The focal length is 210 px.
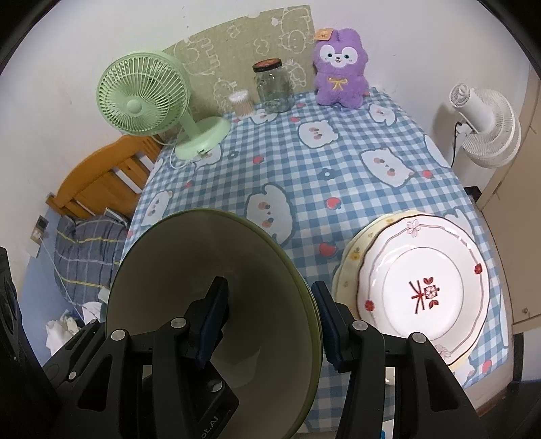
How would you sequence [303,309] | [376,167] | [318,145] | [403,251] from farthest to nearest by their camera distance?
1. [318,145]
2. [376,167]
3. [403,251]
4. [303,309]

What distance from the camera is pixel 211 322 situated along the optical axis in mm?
84

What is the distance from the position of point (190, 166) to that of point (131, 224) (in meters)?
0.204

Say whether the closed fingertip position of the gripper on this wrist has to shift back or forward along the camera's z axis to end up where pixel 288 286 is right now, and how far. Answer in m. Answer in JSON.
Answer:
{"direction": "back", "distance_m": 0.048}

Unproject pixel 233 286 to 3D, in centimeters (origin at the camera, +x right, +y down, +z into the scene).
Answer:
(-2.2, 3.5, 12.7)

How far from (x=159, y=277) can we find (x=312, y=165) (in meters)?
0.317

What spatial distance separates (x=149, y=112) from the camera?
1.039 ft

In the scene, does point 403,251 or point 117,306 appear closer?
point 117,306

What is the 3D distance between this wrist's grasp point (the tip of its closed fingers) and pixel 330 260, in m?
0.159

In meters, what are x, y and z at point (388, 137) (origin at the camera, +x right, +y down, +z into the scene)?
(0.246, -0.195, 0.346)

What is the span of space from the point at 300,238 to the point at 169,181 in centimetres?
35.8

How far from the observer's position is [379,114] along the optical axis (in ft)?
1.234

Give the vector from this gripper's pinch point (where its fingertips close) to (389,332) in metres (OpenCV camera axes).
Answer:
(0.121, 0.066, 0.040)

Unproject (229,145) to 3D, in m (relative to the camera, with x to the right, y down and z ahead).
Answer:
(-0.093, -0.204, 0.459)

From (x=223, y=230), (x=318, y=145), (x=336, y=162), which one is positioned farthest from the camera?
(x=318, y=145)

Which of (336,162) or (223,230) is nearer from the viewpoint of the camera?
(223,230)

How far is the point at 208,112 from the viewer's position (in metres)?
0.546

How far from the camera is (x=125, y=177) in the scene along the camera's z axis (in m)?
0.710

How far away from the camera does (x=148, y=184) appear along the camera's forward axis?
0.484 meters

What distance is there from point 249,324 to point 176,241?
0.068 meters

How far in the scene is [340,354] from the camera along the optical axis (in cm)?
6.5

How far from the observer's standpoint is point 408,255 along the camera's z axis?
208 millimetres

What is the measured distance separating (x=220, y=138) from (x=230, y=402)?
0.526m

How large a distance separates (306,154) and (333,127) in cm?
10.0

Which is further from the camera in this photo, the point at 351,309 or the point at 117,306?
the point at 351,309

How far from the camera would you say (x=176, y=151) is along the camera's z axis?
0.504 m

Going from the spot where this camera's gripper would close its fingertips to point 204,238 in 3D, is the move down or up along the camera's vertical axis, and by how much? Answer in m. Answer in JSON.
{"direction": "up", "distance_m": 0.033}
